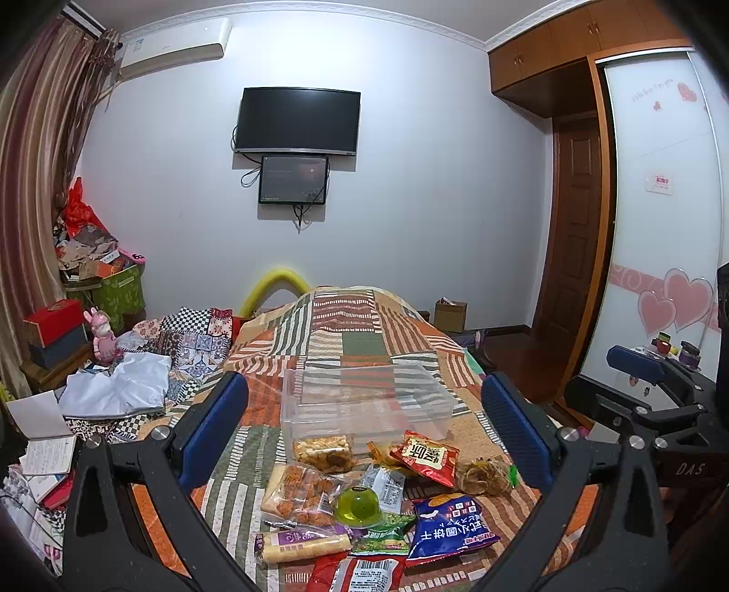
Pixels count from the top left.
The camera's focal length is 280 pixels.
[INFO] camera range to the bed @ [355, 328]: 0.771 m
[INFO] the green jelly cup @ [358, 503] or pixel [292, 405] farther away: Pixel [292, 405]
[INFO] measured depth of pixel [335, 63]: 1.373 m
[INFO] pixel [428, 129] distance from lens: 1.650 m
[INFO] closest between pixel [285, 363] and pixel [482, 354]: Pixel [285, 363]
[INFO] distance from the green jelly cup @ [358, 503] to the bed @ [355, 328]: 0.550 m
